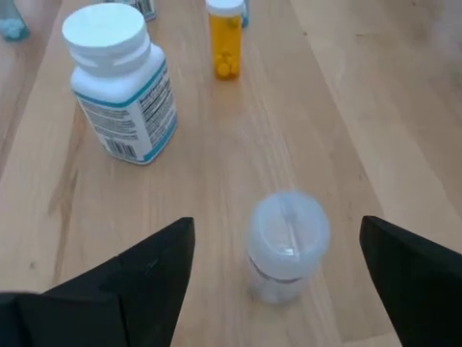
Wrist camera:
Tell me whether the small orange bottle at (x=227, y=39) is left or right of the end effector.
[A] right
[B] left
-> B
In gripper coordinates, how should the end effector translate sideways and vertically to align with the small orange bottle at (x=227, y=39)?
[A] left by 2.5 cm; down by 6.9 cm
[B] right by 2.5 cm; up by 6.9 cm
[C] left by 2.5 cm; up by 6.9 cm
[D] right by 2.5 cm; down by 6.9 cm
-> C
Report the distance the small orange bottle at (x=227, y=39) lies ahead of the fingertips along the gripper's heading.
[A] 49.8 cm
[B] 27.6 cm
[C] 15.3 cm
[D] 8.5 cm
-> C
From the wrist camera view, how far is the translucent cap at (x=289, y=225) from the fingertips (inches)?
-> 0.6 in
